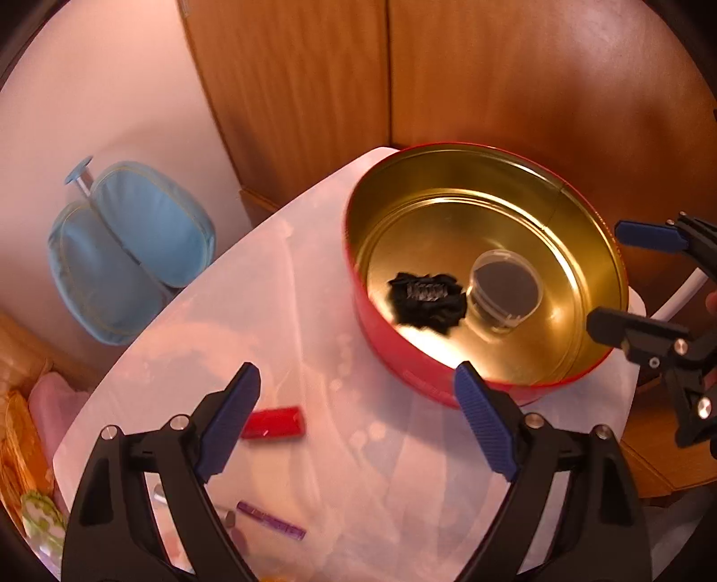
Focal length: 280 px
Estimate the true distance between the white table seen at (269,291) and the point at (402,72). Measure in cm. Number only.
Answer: 37.3
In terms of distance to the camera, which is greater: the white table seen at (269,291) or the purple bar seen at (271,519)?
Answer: white table
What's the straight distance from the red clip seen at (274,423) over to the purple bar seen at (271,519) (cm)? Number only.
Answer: 8.6
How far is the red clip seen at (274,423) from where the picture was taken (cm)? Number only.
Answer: 18.5
